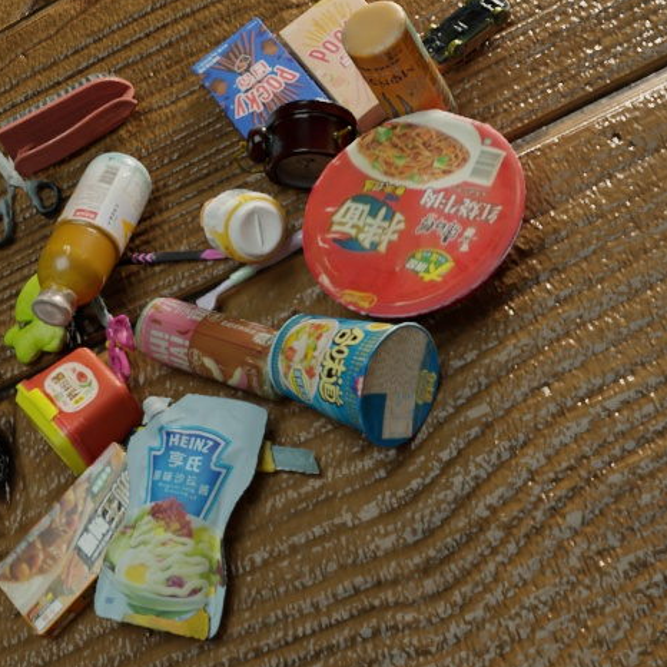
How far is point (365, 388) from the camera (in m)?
0.991
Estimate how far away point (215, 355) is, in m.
1.097
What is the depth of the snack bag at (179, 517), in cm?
105.4
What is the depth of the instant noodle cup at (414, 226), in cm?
109.0
